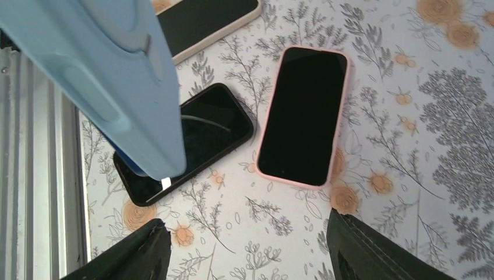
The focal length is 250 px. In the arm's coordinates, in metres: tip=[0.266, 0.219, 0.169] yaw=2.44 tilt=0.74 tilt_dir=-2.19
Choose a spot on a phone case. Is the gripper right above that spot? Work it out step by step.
Phone case: pixel (314, 188)
Spot straight below the gripper: (268, 223)
Gap right in the picture ≈ 0.046 m
Gap up in the picture ≈ 0.032 m
Picture right, in the arm's axes = (cos(yaw), sin(yaw)) = (cos(2.44), sin(2.44)) = (-0.764, 0.645)
Picture up, in the arm's axes = (-sin(yaw), cos(yaw)) = (-0.645, -0.764)
Move = gap right · picture right + gap up · picture up = 0.046 · (-0.764, 0.645) + 0.032 · (-0.645, -0.764) = (-0.056, 0.005) m
New position = tip + move = (0.266, 0.219) + (-0.056, 0.005) = (0.210, 0.224) m
Length of the move = √((-0.056)² + 0.005²) = 0.056 m
Lined up (within 0.02 m)? 0.056 ≥ 0.02, so no
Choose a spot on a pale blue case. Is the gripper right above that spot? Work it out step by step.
Pale blue case: pixel (93, 41)
Spot straight below the gripper: (268, 223)
Gap right in the picture ≈ -0.036 m
Gap up in the picture ≈ 0.048 m
Picture right, in the arm's axes = (cos(yaw), sin(yaw)) = (cos(2.44), sin(2.44)) = (-0.764, 0.645)
Picture up, in the arm's axes = (-sin(yaw), cos(yaw)) = (-0.645, -0.764)
Move = gap right · picture right + gap up · picture up = -0.036 · (-0.764, 0.645) + 0.048 · (-0.645, -0.764) = (-0.003, -0.060) m
New position = tip + move = (0.266, 0.219) + (-0.003, -0.060) = (0.263, 0.159) m
Length of the move = √((-0.003)² + (-0.060)²) = 0.060 m
Lined up (within 0.02 m)? 0.060 ≥ 0.02, so no
